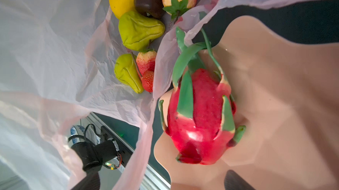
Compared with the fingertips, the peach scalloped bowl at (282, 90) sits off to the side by 141mm right.
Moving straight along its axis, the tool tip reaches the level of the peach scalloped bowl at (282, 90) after 75mm.
